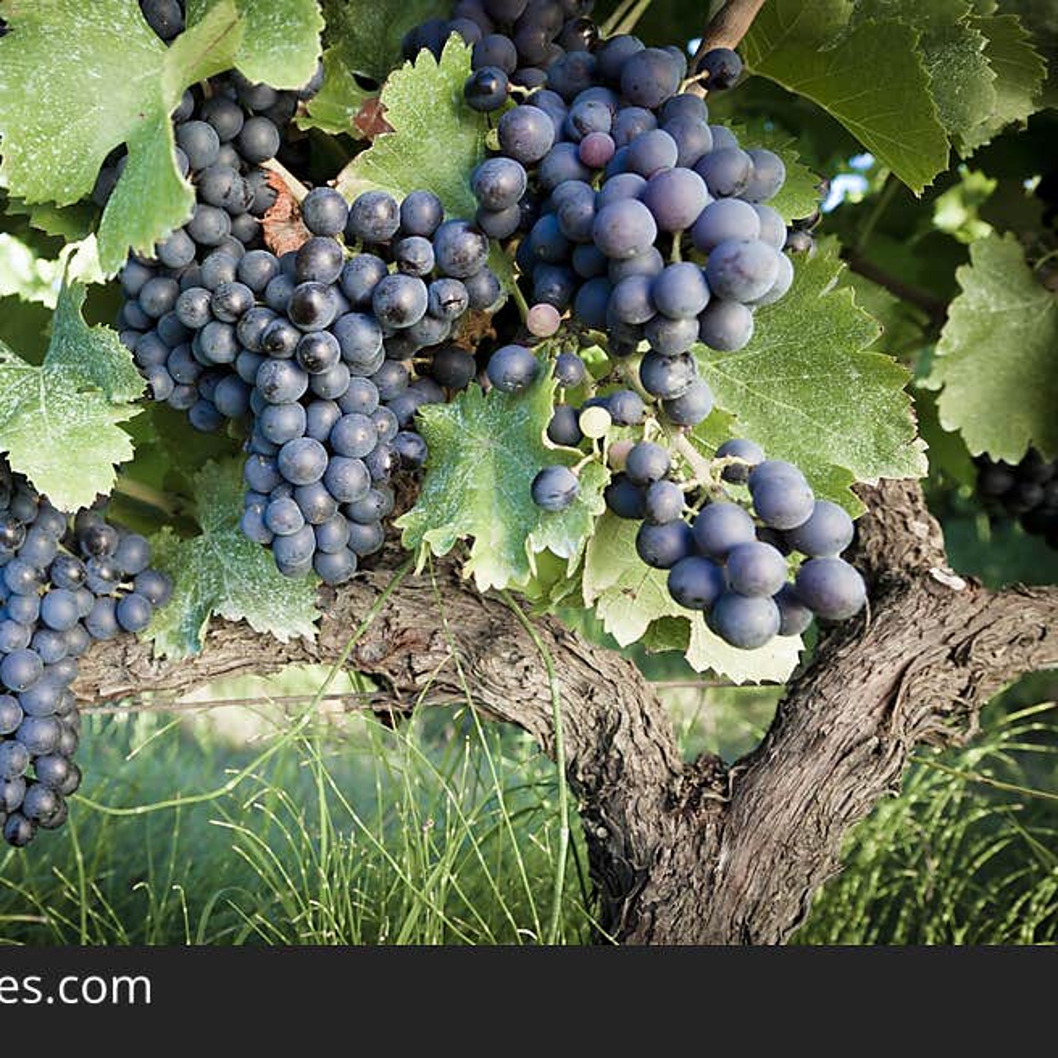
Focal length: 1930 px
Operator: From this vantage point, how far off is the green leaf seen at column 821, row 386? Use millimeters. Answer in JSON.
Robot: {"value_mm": 766}
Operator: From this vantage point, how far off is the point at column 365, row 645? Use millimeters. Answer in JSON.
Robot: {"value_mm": 873}
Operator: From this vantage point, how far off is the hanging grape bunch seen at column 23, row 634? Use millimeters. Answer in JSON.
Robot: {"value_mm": 814}
